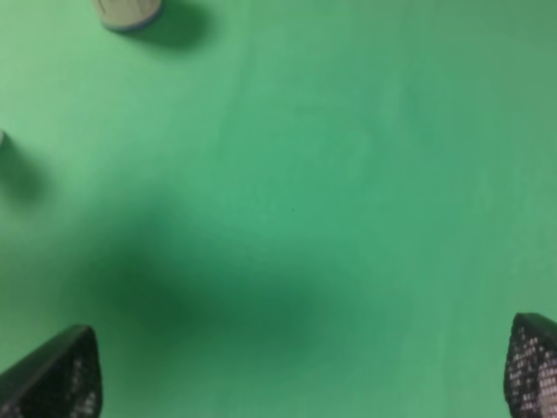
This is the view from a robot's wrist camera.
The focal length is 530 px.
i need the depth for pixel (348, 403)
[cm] Approx. 33.8 centimeters.
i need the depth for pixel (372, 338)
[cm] Approx. 35.6 centimeters.
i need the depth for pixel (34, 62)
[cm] Approx. 47.9 centimeters.
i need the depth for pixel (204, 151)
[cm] Approx. 43.1 centimeters.
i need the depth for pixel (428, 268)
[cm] Approx. 37.6 centimeters.
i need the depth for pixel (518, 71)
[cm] Approx. 45.1 centimeters.
